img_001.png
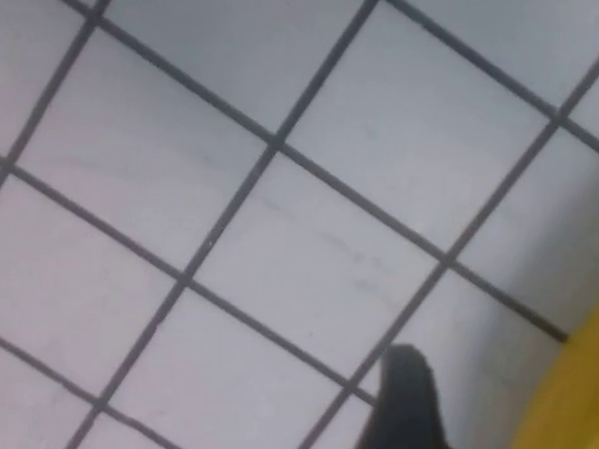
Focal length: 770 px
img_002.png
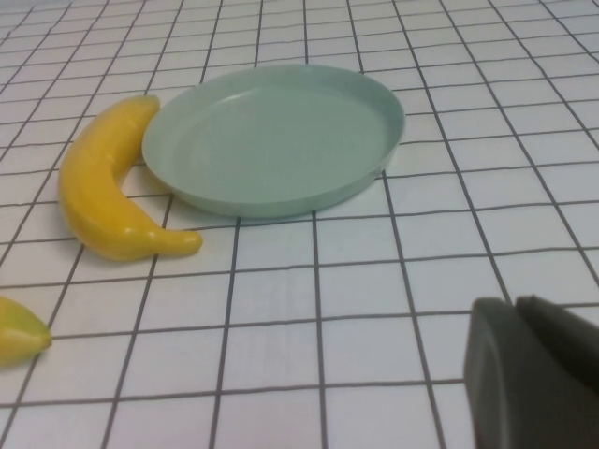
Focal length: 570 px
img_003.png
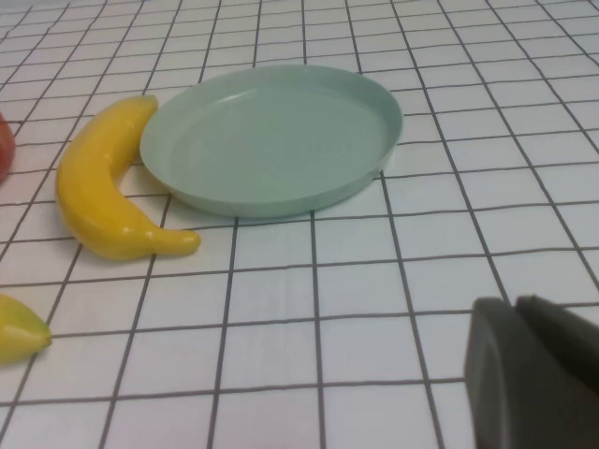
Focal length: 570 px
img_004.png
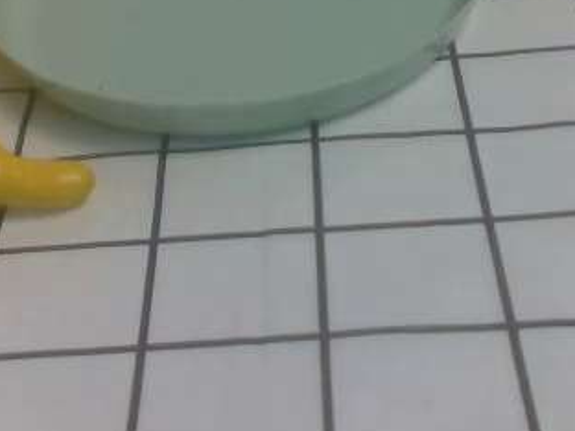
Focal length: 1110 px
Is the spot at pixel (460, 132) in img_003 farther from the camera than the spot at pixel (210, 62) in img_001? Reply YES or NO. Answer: YES
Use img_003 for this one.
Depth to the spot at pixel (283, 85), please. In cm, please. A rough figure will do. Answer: 49 centimeters
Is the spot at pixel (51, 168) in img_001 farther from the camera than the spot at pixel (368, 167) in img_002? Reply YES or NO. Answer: NO
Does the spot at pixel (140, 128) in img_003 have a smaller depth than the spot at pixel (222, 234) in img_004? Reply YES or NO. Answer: NO
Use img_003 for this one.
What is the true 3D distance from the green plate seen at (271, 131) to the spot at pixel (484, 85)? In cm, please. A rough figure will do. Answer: 19 centimeters
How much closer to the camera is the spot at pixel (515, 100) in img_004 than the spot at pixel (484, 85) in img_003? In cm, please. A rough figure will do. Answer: 12 centimeters
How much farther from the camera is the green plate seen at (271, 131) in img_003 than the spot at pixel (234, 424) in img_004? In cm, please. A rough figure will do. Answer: 16 centimeters
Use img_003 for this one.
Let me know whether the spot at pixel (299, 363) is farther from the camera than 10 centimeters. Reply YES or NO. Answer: YES
